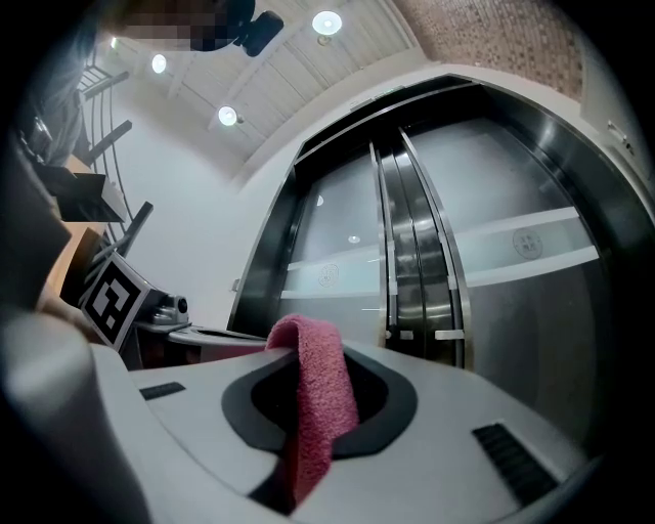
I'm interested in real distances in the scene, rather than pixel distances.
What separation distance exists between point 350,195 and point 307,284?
0.630 meters

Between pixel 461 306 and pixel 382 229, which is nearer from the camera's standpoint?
pixel 461 306

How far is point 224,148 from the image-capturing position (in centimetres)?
350.8

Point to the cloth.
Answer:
(315, 394)

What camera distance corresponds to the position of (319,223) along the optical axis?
3.389 ft

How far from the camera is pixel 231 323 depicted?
771mm

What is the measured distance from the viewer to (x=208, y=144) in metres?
3.092

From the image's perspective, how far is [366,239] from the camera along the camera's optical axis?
74.3 cm

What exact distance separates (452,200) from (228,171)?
513.2 centimetres

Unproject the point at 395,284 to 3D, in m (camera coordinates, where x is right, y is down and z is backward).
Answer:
(0.261, 0.085, -0.563)

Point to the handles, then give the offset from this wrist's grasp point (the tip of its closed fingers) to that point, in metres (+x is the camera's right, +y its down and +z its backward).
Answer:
(386,272), offset (0.212, -0.015, -0.415)

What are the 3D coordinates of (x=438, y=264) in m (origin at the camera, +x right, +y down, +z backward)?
(0.402, 0.009, -0.491)

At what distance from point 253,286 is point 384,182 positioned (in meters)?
1.011

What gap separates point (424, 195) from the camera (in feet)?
2.078

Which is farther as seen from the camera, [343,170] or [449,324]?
[343,170]

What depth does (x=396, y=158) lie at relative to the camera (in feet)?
2.788

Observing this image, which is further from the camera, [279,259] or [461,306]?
[279,259]

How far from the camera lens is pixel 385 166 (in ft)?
2.877

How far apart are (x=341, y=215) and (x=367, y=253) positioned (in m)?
0.360
